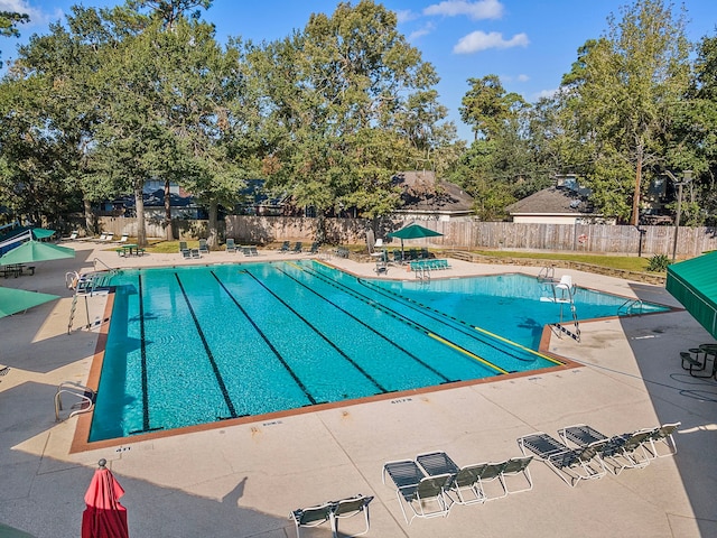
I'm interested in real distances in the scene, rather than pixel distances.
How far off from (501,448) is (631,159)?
2943cm

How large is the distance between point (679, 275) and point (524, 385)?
4.02 m

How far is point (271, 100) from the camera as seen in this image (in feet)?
112

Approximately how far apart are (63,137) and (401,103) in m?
25.7

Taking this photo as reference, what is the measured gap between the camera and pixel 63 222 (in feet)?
143

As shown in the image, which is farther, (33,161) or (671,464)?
(33,161)

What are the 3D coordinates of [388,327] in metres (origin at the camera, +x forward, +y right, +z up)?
(16.67, 0.99, -1.97)

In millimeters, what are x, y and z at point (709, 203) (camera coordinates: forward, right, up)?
(29875, 21084, 3934)

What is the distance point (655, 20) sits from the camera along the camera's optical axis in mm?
30688

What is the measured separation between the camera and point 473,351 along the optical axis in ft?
46.9

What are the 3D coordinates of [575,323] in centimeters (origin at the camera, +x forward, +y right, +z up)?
(1536, 669, -168)

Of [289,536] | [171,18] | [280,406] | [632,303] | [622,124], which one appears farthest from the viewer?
[171,18]

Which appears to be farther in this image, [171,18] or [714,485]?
[171,18]

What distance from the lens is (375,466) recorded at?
7.45 meters

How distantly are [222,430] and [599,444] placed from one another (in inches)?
235

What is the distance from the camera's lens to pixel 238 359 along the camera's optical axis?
44.9ft

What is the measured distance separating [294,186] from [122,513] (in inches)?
1128

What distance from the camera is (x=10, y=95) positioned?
3241 centimetres

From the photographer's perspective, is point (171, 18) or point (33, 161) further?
point (171, 18)

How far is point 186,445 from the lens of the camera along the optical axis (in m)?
8.07

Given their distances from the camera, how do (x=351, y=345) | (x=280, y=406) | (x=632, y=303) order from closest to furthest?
(x=280, y=406), (x=351, y=345), (x=632, y=303)

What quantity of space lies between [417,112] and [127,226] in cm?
2663

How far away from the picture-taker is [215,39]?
32.3m
